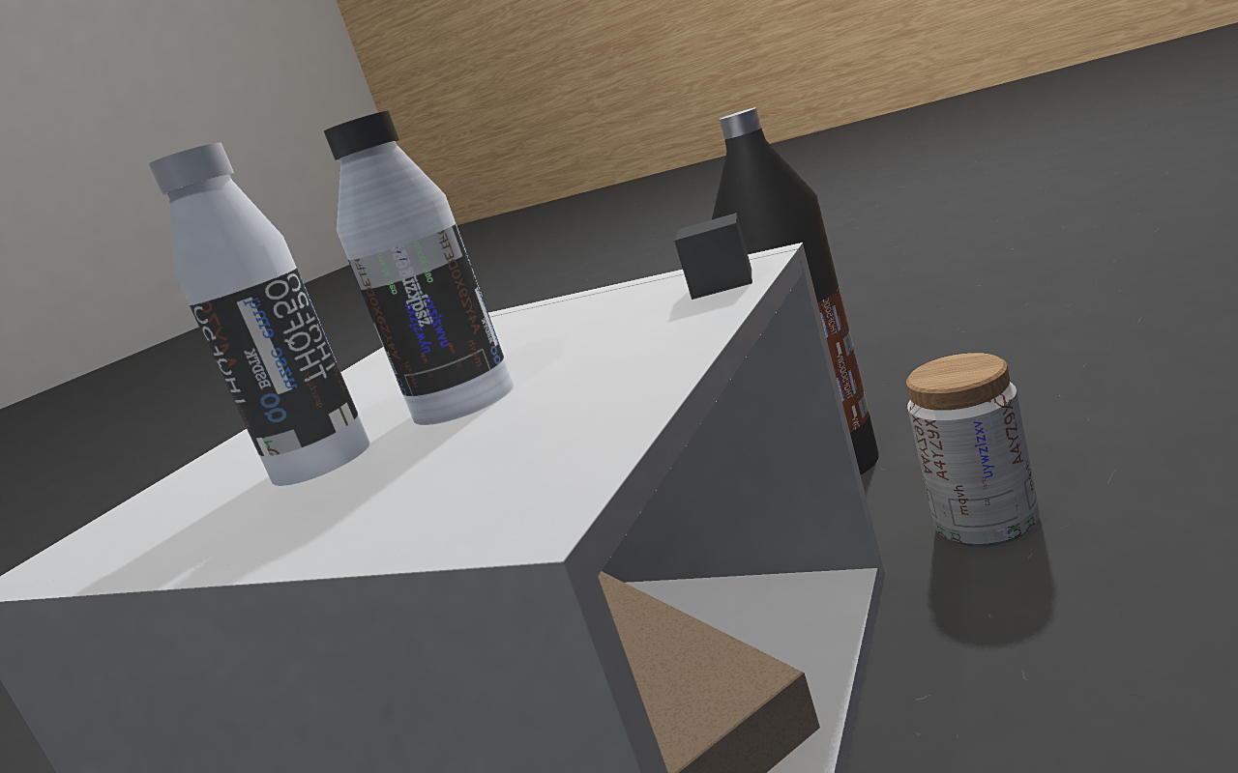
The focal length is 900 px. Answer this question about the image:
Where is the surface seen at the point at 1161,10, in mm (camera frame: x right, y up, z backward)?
(1733, 1204, -2883)

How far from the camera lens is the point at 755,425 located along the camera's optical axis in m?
0.59

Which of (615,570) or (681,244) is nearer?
(681,244)

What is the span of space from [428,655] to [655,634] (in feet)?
0.90

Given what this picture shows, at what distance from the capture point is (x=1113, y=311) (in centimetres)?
92.6

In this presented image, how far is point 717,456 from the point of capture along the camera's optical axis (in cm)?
61.0

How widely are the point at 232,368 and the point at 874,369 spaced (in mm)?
740

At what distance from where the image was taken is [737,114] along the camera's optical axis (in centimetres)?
69.6

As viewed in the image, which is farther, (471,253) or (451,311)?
(471,253)

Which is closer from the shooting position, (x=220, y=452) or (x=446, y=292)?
(x=446, y=292)

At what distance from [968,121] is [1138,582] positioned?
7.592ft

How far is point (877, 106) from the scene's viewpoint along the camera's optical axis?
3447mm

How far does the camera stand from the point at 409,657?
289 millimetres

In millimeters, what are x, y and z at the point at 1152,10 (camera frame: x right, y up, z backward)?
(1712, 1209, -2895)

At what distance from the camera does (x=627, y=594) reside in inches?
23.28

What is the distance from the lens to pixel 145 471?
5.222 ft

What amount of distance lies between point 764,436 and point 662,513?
10.3 cm

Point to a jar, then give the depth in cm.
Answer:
(972, 449), 58.0 cm
